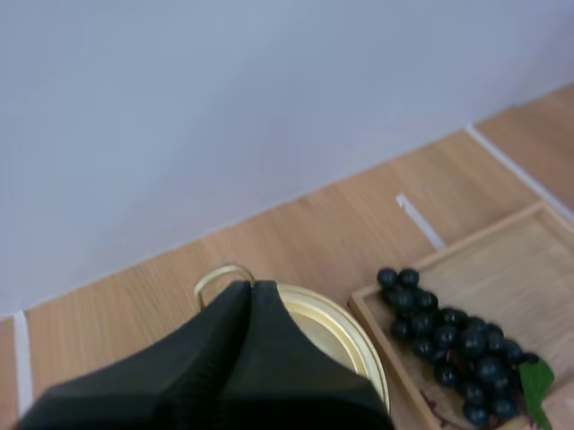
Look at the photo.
<question>Quick one: depth of pixel (x=151, y=187)? Give it in millimeters. Leave out the unit.</question>
<answer>324</answer>
<question>The pot lid seen at (x=332, y=336) is how far from the camera? Give it in millimeters. Leave out the unit.</question>
<answer>283</answer>
<question>What's the range from the camera to pixel (x=132, y=201)? Give it in millimeters. Leave out the unit.</question>
<answer>325</answer>
<question>Check whether the grapes seen at (x=448, y=344) lies at a greater depth than pixel (x=473, y=290). Reply YES or NO.</question>
<answer>NO</answer>
<question>which one is more distant pixel (x=134, y=288) or pixel (x=150, y=152)</question>
<answer>pixel (x=134, y=288)</answer>
<question>In three-dimensional space, how far apart are pixel (x=132, y=201) and the pot lid seen at (x=332, y=336)? Give it in millimeters. Leave out the unit.</question>
<answer>218</answer>
<question>depth check: pixel (x=191, y=78) beyond the tray seen at (x=529, y=270)? Reply YES or NO.</question>
<answer>NO</answer>
<question>What's the z-distance of pixel (x=312, y=184) from the camera? Give it in millimeters. Leave out the unit.</question>
<answer>441</answer>
